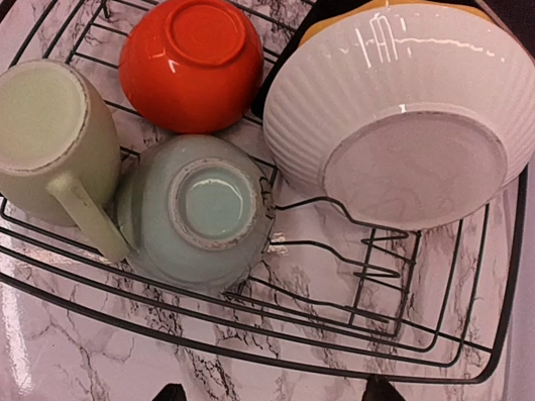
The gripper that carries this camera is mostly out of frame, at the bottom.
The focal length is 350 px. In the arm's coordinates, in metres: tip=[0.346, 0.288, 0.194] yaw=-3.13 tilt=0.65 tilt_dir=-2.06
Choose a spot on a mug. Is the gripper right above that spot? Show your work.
Mug: pixel (45, 130)
Spot straight below the gripper: (192, 311)
Offset right in the picture ~ -0.085 m
Offset up in the picture ~ 0.094 m
Picture right, in the arm's axes = (cos(yaw), sin(yaw)) = (cos(-3.13), sin(-3.13)) = (-1.000, -0.012)
Picture up, in the arm's axes = (-sin(yaw), cos(yaw)) = (0.012, -1.000)
Move = offset right * picture right + offset up * picture up = -0.085 * (-1.000, -0.012) + 0.094 * (0.012, -1.000) = (0.086, -0.093) m
Goal = tip + move = (0.346, 0.288) + (0.086, -0.093) = (0.432, 0.195) m
Distance to move = sqrt(0.086**2 + (-0.093)**2) = 0.127 m
Lined up (within 0.02 m)? 0.127 >= 0.02, so no
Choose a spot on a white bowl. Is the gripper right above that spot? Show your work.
White bowl: pixel (404, 114)
Spot straight below the gripper: (192, 311)
Offset right in the picture ~ 0.082 m
Offset up in the picture ~ 0.112 m
Picture right, in the arm's axes = (cos(yaw), sin(yaw)) = (cos(-3.13), sin(-3.13)) = (-1.000, -0.012)
Picture up, in the arm's axes = (-sin(yaw), cos(yaw)) = (0.012, -1.000)
Move = offset right * picture right + offset up * picture up = 0.082 * (-1.000, -0.012) + 0.112 * (0.012, -1.000) = (-0.081, -0.113) m
Goal = tip + move = (0.346, 0.288) + (-0.081, -0.113) = (0.265, 0.175) m
Distance to move = sqrt((-0.081)**2 + (-0.113)**2) = 0.139 m
Lined up (within 0.02 m)? 0.139 >= 0.02, so no
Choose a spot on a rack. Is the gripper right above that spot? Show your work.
Rack: pixel (348, 297)
Spot straight below the gripper: (192, 311)
Offset right in the picture ~ 0.140 m
Offset up in the picture ~ 0.004 m
Picture right, in the arm's axes = (cos(yaw), sin(yaw)) = (cos(-3.13), sin(-3.13)) = (-1.000, -0.012)
Picture up, in the arm's axes = (-sin(yaw), cos(yaw)) = (0.012, -1.000)
Move = offset right * picture right + offset up * picture up = 0.140 * (-1.000, -0.012) + 0.004 * (0.012, -1.000) = (-0.140, -0.006) m
Goal = tip + move = (0.346, 0.288) + (-0.140, -0.006) = (0.206, 0.282) m
Distance to move = sqrt((-0.140)**2 + (-0.006)**2) = 0.140 m
Lined up (within 0.02 m)? 0.140 >= 0.02, so no
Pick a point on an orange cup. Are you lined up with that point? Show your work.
Orange cup: pixel (191, 57)
Spot straight below the gripper: (192, 311)
Offset right in the picture ~ -0.017 m
Offset up in the picture ~ 0.167 m
Picture right, in the arm's axes = (cos(yaw), sin(yaw)) = (cos(-3.13), sin(-3.13)) = (-1.000, -0.012)
Picture up, in the arm's axes = (-sin(yaw), cos(yaw)) = (0.012, -1.000)
Move = offset right * picture right + offset up * picture up = -0.017 * (-1.000, -0.012) + 0.167 * (0.012, -1.000) = (0.019, -0.167) m
Goal = tip + move = (0.346, 0.288) + (0.019, -0.167) = (0.365, 0.121) m
Distance to move = sqrt(0.019**2 + (-0.167)**2) = 0.168 m
Lined up (within 0.02 m)? 0.168 >= 0.02, so no
